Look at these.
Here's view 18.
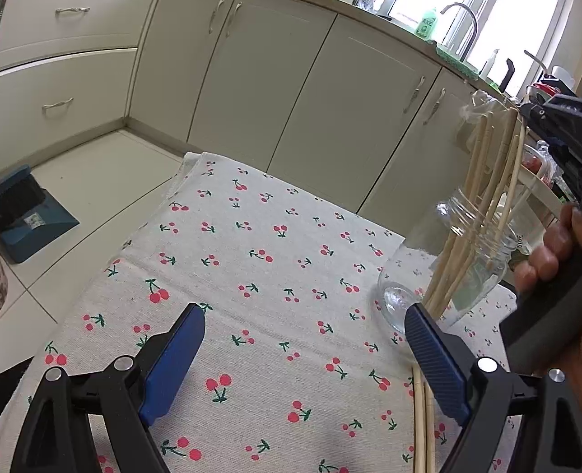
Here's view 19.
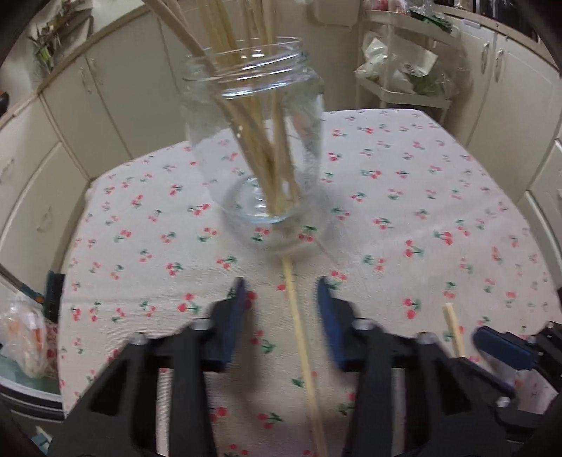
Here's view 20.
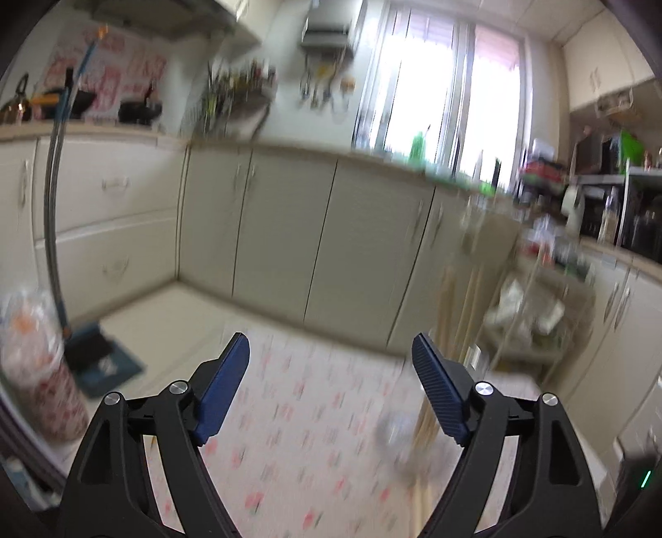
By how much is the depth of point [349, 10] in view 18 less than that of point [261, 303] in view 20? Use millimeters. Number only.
495
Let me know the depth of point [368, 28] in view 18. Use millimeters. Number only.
664
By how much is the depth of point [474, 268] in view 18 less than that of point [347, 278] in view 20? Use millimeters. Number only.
841
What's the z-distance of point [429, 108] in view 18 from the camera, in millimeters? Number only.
739
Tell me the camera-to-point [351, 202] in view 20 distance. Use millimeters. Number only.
921
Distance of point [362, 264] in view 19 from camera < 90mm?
no
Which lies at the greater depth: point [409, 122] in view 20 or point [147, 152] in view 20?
point [409, 122] in view 20
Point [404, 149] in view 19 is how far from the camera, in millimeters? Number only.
201
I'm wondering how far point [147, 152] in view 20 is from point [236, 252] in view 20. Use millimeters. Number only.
618
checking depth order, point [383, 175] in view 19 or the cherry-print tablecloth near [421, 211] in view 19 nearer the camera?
cherry-print tablecloth near [421, 211] in view 19
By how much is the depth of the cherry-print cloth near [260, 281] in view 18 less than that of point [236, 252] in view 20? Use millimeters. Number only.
895
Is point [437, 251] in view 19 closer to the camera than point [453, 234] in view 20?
yes
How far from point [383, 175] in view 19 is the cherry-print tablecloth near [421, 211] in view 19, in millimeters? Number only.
50
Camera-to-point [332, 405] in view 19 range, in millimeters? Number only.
85
